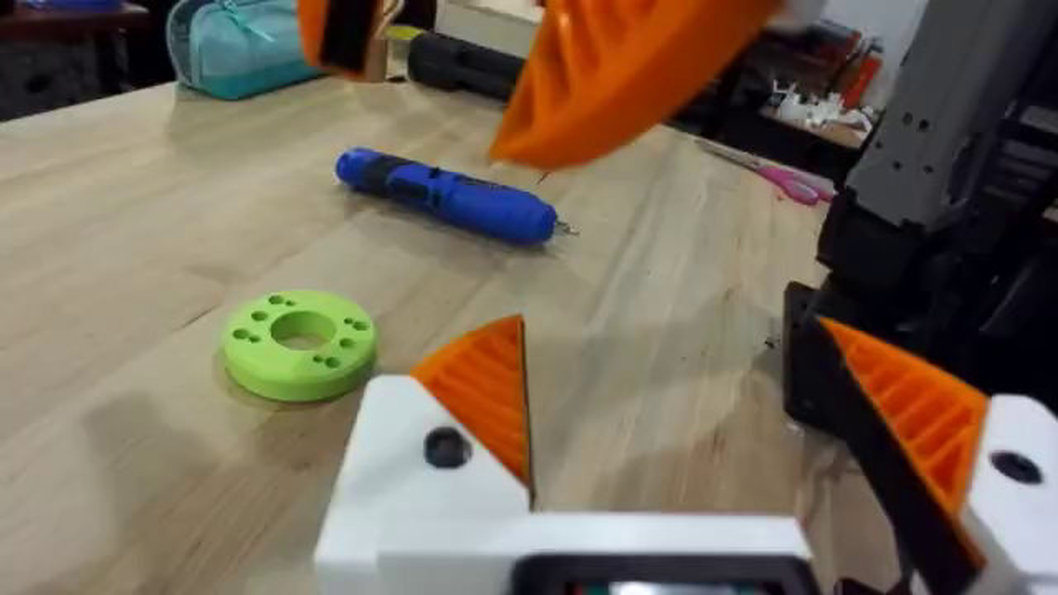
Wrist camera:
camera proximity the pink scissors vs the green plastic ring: The green plastic ring.
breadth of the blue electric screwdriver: 4 cm.
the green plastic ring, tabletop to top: 2 cm.
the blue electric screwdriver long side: 23 cm.
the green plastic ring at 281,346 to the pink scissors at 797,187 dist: 73 cm.
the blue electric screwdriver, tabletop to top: 4 cm.
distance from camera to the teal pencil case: 65 cm.
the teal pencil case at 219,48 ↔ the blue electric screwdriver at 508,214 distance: 39 cm.
